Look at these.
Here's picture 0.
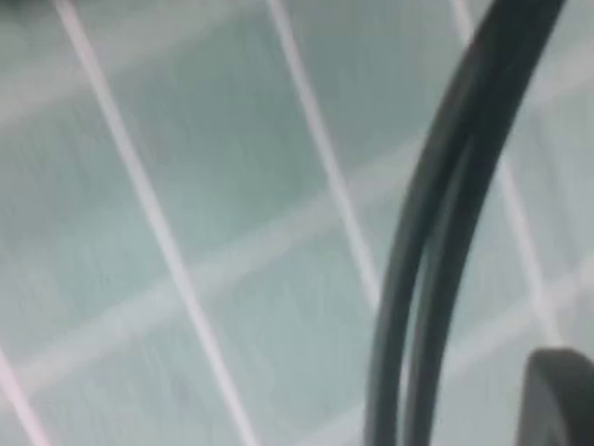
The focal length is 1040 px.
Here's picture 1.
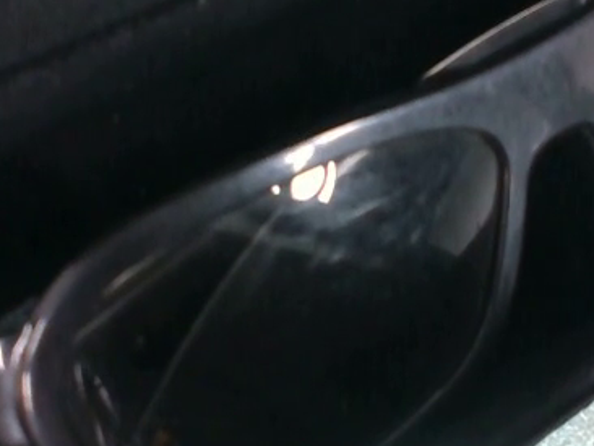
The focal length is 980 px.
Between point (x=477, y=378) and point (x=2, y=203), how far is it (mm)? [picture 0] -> about 124 mm
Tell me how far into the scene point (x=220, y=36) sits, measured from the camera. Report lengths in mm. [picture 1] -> about 136 mm
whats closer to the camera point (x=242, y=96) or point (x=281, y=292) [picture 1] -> point (x=281, y=292)
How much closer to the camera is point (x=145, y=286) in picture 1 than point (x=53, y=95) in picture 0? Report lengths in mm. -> 97 mm
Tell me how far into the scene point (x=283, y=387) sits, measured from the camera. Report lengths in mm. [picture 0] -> about 230 mm
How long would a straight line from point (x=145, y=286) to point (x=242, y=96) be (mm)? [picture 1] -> about 45 mm
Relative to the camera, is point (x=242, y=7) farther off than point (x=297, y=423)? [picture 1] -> yes
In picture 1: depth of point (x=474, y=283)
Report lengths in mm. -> about 115 mm
